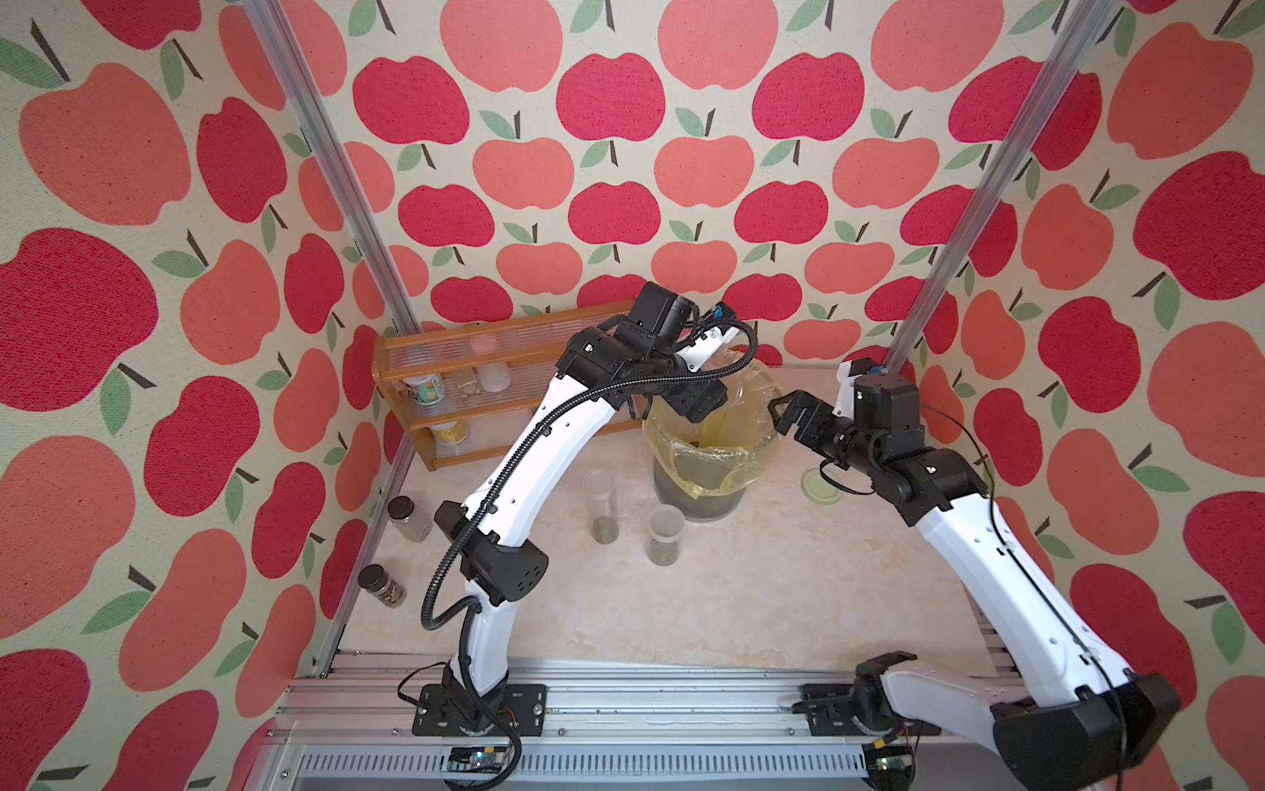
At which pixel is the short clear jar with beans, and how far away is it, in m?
(665, 536), 0.827 m
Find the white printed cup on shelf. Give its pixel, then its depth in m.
(426, 390), 0.930 m
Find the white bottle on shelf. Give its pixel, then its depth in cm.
(493, 374), 96.7 cm
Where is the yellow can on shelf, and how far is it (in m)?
(449, 438), 1.044 m
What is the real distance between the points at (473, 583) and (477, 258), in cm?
72.8
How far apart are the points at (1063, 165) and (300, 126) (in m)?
1.235
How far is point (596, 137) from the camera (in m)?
0.862
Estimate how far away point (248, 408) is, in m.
0.684
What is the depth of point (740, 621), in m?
0.841
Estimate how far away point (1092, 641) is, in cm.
40.5
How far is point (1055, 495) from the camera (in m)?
0.778
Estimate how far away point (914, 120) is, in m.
0.846
